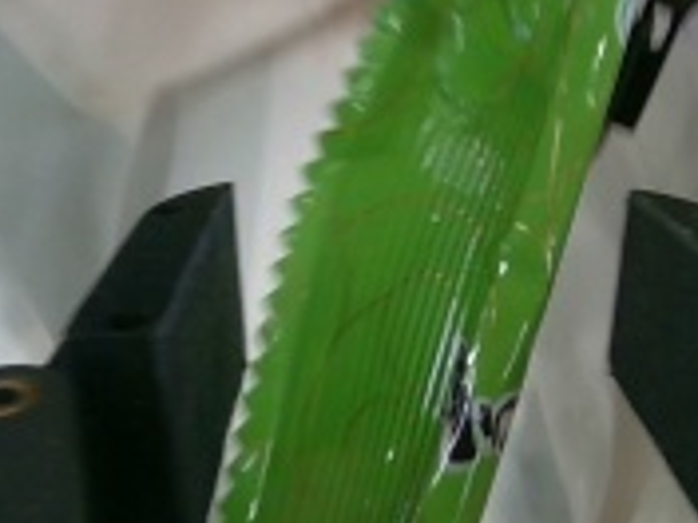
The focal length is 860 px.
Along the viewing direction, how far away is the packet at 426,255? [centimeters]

10.1 centimeters

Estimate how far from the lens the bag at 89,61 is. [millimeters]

279 millimeters

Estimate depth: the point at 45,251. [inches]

10.9 inches

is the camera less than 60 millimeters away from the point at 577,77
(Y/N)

N

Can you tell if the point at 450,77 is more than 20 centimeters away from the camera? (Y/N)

N

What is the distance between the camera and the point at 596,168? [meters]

0.266 meters

